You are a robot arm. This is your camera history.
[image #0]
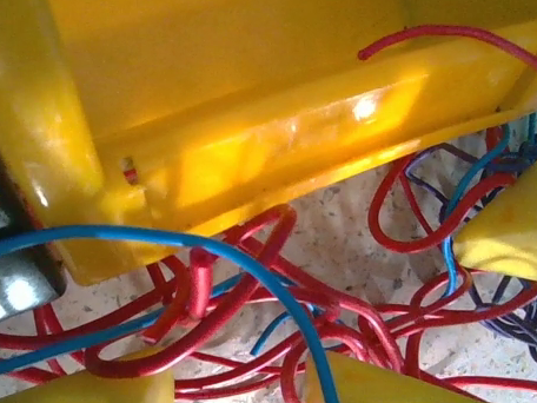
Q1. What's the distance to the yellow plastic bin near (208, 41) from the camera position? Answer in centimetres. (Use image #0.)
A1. 11.4 cm

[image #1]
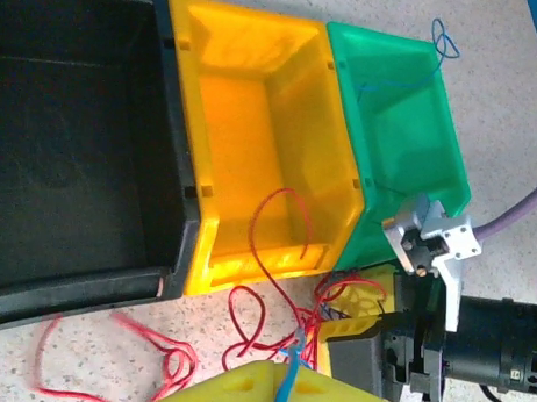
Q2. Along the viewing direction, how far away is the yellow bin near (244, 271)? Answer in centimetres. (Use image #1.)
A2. 30.1 cm

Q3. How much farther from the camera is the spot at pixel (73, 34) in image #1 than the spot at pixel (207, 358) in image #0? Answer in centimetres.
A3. 16.6 cm

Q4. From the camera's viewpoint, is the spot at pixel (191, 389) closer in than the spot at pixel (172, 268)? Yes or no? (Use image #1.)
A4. yes

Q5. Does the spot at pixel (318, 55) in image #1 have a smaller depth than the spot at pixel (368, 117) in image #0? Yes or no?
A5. no

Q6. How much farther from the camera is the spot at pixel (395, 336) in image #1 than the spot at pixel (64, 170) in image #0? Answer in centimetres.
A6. 21.3 cm

